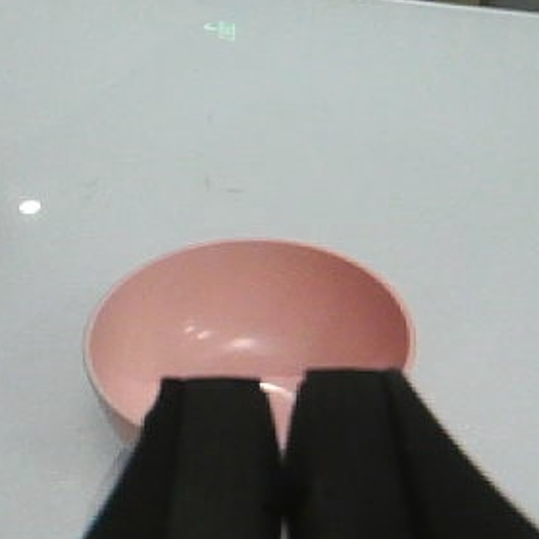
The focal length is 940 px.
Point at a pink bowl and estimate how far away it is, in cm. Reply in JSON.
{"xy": [268, 312], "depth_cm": 44.0}
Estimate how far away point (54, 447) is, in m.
0.41
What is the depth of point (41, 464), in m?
0.40
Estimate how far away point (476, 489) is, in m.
0.09
